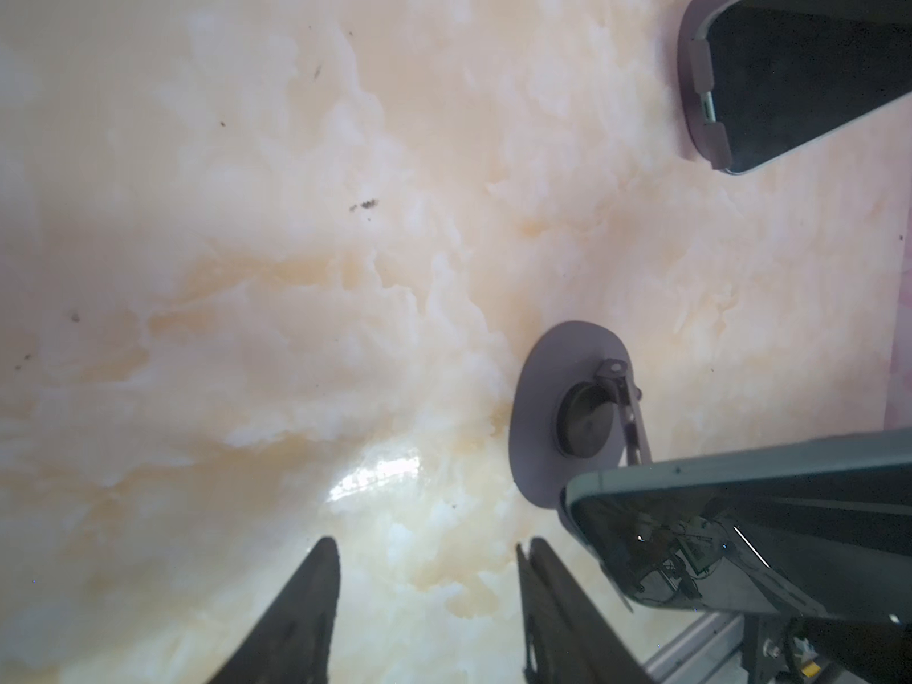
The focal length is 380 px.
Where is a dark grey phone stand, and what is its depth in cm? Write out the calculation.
Location: (578, 423)
Edges: (511, 422), (638, 403)
Span in the image = √((638 - 511)² + (422 - 403)²) = 128 px
Real span ≈ 5.4 cm
Distance from the camera = focal length · real span / span in the image = 380 · 5.4 / 128 = 16.0 cm
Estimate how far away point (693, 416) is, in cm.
23.7
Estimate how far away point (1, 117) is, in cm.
8.1
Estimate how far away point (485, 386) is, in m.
0.152
